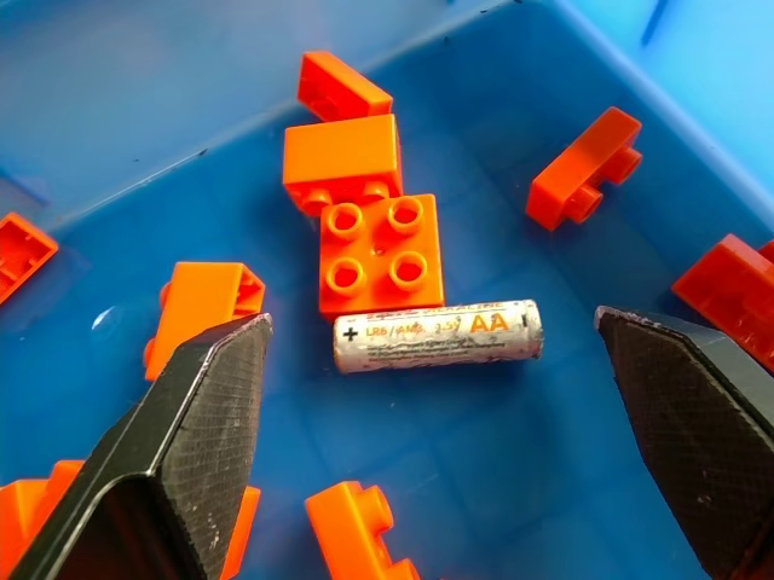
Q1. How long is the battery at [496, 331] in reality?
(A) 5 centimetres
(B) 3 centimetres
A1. A

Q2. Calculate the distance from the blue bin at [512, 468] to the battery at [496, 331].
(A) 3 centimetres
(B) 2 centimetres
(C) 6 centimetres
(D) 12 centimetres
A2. A

